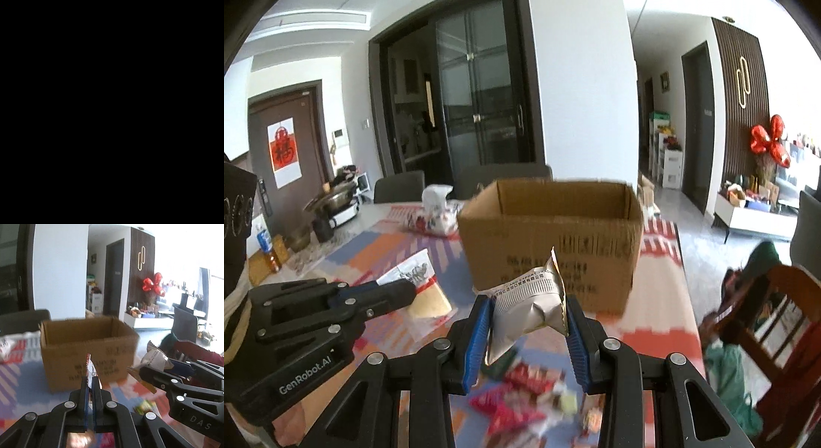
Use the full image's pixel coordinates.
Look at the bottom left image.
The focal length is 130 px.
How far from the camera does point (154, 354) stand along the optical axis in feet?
0.531

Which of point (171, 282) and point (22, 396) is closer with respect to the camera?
point (22, 396)

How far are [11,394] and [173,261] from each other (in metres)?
3.752

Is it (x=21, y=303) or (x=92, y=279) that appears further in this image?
(x=92, y=279)

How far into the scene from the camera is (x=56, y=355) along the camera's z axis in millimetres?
228

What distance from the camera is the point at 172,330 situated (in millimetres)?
1495

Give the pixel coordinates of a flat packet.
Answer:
(91, 367)

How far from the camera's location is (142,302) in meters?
2.668

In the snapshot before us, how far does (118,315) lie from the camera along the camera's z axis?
292.5 cm

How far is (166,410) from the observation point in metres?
0.271

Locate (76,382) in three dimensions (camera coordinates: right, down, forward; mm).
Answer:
(-84, 113, 285)

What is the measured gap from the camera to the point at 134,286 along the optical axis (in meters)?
2.459

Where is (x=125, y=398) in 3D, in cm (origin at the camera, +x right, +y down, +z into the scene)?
(4.1, 16.1, 30.1)

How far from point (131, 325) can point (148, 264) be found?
54.69 inches

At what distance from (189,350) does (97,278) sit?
12.483 ft

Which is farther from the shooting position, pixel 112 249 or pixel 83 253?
pixel 112 249

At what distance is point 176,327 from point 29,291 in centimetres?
168.9

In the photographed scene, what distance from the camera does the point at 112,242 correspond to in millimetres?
2614
